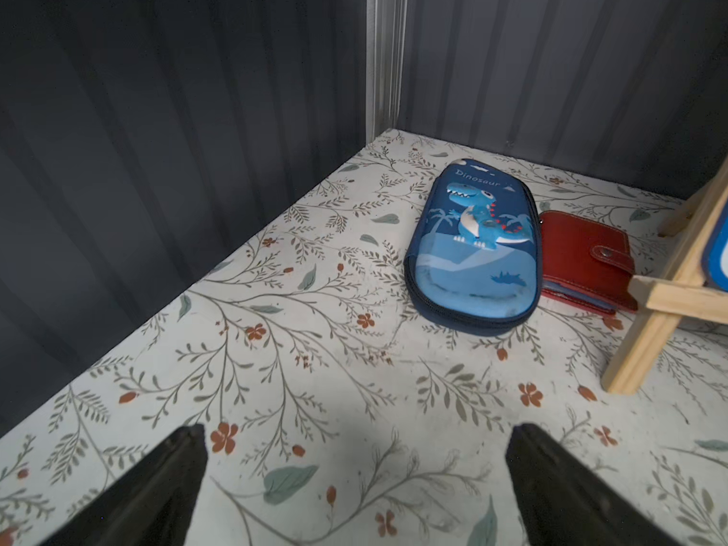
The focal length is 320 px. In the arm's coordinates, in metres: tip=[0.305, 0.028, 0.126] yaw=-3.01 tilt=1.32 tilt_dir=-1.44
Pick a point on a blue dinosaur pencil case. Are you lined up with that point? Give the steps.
Blue dinosaur pencil case: at (472, 261)
Where the gripper would land if lowered straight down: (355, 533)
Gap right in the picture ~ 0.099 m
Gap up in the picture ~ 0.161 m
Picture right, in the arm's axes = (cos(yaw), sin(yaw)) = (cos(-3.01), sin(-3.01)) = (-0.991, -0.131)
Picture up, in the arm's axes = (-sin(yaw), cos(yaw)) = (0.131, -0.991)
Move = gap right * picture right + gap up * picture up = 0.099 * (-0.991, -0.131) + 0.161 * (0.131, -0.991) = (-0.077, -0.173) m
New position = tip + move = (0.305, 0.028) + (-0.077, -0.173) = (0.228, -0.145) m
Length of the move = sqrt((-0.077)**2 + (-0.173)**2) = 0.189 m
Lined up (within 0.02 m)? 0.189 >= 0.02, so no
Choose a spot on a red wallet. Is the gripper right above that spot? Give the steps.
Red wallet: at (587, 267)
Where the gripper would land if lowered straight down: (355, 533)
Gap right in the picture ~ 0.205 m
Gap up in the picture ~ 0.169 m
Picture right, in the arm's axes = (cos(yaw), sin(yaw)) = (cos(-3.01), sin(-3.01)) = (-0.991, -0.131)
Picture up, in the arm's axes = (-sin(yaw), cos(yaw)) = (0.131, -0.991)
Move = gap right * picture right + gap up * picture up = 0.205 * (-0.991, -0.131) + 0.169 * (0.131, -0.991) = (-0.181, -0.194) m
New position = tip + move = (0.305, 0.028) + (-0.181, -0.194) = (0.124, -0.166) m
Length of the move = sqrt((-0.181)**2 + (-0.194)**2) = 0.265 m
Lined up (within 0.02 m)? 0.265 >= 0.02, so no
